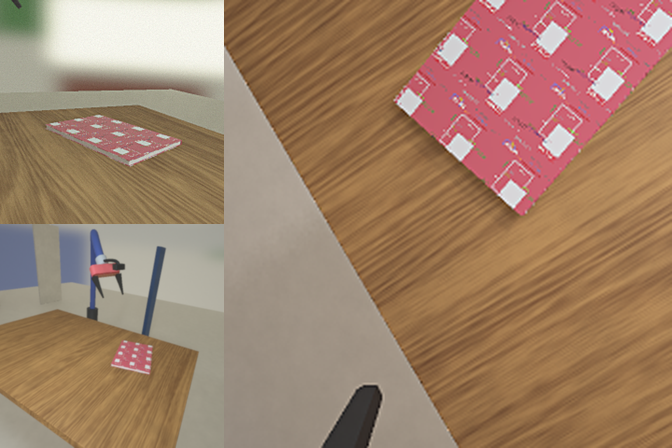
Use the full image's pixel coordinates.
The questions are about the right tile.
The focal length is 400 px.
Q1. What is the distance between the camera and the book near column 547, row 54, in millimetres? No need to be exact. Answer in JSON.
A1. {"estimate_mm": 332}

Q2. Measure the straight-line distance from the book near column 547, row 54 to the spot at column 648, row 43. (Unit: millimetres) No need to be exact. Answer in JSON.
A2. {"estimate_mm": 86}

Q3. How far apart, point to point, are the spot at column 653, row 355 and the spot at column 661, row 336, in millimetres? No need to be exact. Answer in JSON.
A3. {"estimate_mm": 18}

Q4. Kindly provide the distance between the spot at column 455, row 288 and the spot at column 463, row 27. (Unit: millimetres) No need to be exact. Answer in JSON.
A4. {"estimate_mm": 235}

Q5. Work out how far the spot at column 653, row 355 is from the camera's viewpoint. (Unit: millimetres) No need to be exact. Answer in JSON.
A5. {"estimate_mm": 315}

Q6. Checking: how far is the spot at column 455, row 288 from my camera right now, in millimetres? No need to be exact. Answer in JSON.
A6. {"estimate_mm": 377}

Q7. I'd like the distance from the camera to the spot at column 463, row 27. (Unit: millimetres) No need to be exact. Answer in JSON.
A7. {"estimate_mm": 358}

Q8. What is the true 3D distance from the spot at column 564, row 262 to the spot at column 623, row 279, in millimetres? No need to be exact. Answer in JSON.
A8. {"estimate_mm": 53}

